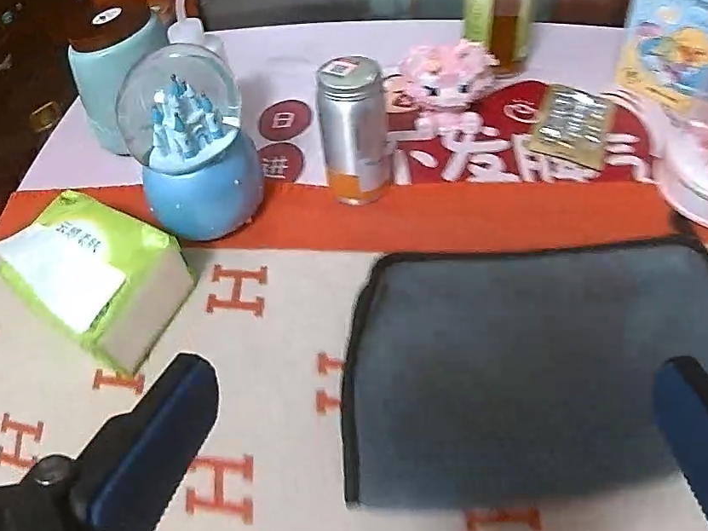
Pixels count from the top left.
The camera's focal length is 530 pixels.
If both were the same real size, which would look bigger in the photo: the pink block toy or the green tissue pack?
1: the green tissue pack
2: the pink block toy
1
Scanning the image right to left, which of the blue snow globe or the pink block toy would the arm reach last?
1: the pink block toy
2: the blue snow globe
2
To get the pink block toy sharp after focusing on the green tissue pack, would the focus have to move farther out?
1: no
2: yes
2
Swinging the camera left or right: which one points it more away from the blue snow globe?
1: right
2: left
1
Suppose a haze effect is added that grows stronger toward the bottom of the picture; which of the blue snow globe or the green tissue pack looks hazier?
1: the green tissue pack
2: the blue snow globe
1
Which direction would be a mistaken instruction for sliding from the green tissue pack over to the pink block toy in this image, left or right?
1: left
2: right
1
